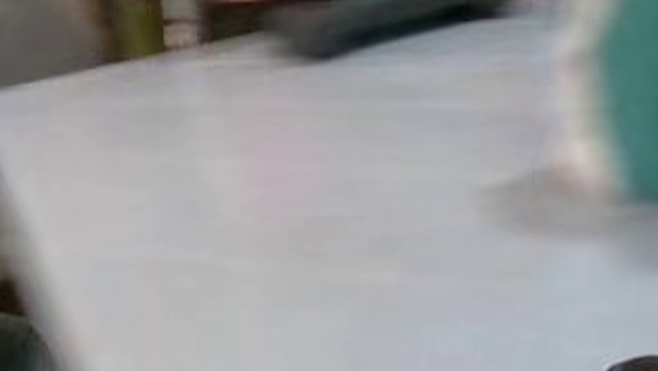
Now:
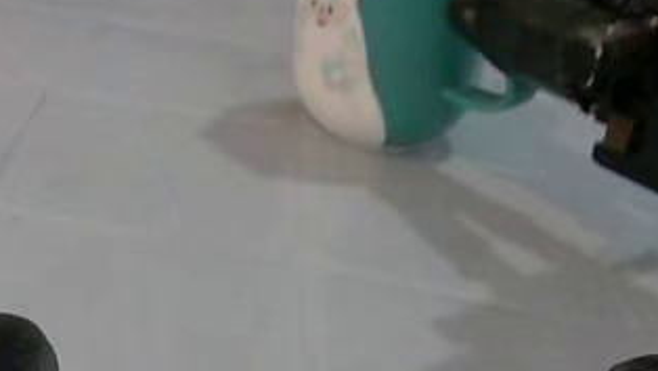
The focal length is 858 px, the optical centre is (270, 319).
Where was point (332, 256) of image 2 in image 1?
[605, 293]
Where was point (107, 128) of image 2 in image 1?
[399, 200]
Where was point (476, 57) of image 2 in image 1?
out of view
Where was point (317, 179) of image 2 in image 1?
[593, 225]
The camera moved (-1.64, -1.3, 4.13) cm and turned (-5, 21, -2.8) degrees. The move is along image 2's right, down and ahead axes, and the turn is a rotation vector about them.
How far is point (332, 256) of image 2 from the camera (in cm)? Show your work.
In image 1: (605, 293)
Lens distortion: small
With the camera's turn undone = (605, 293) rotated by (5, -21, 2.8) degrees = (278, 229)
Parallax in x = 278 - 332 = -54 px
Pixels from centre = 278 - 270 = 8 px
Depth = (focal length × move right - pixels from centre × move ahead) / parallax = (858 × (-1.64) - 8 × 4.13) / (-54) = (-1407.12 - 33.04) / (-54) = -1440.16 / (-54) = 26.7 cm
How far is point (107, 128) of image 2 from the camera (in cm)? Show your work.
In image 1: (399, 200)
Lens distortion: small
With the camera's turn undone = (399, 200) rotated by (5, -21, 2.8) degrees = (88, 119)
Parallax in x = 88 - 107 = -19 px
Pixels from centre = 88 - 270 = -182 px
Depth = (focal length × move right - pixels from centre × move ahead) / parallax = (858 × (-1.64) - (-182) × 4.13) / (-19) = (-1407.12 - (-751.66)) / (-19) = -655.46 / (-19) = 34.5 cm
